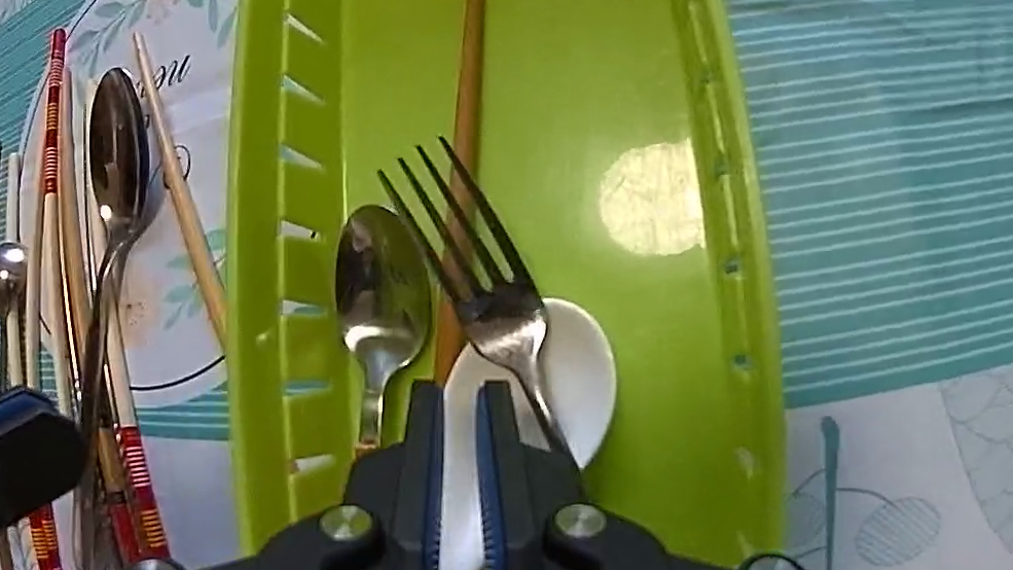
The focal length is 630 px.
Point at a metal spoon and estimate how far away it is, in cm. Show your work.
Location: (382, 286)
Edges: (342, 331), (429, 318)
Apparent size = √((429 - 342)² + (331 - 318)²) = 88 px
True size ≈ 2.3 cm
Depth = focal length × true size / apparent size = 630 × 2.3 / 88 = 16.5 cm
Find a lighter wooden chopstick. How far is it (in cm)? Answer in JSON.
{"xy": [176, 183], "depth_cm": 21.2}
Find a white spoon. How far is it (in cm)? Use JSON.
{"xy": [576, 355], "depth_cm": 14.4}
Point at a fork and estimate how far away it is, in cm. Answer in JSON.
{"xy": [502, 314], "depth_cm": 14.8}
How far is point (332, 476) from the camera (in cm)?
15.9
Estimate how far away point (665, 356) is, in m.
0.148
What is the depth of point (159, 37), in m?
0.235
